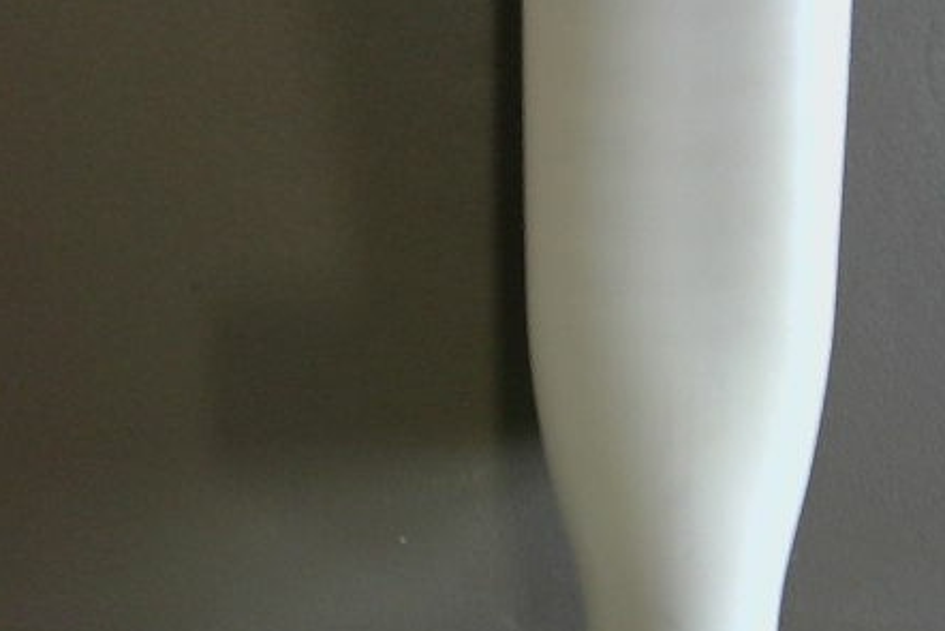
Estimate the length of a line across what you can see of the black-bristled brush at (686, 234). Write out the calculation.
True size ≈ 4.0 cm
Edges: (527, 231), (840, 237)
Size in the image = √((840 - 527)² + (237 - 231)²) = 313 px
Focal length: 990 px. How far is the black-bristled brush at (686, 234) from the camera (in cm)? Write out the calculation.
Depth = focal length × true size / size in the image = 990 × 4.0 / 313 = 12.7 cm
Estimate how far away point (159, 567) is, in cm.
18.6
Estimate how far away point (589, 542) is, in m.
0.124
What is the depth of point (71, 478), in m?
0.183
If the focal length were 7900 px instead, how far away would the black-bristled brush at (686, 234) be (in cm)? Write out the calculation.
Depth = focal length × true size / size in the image = 7900 × 4.0 / 313 = 101.0 cm
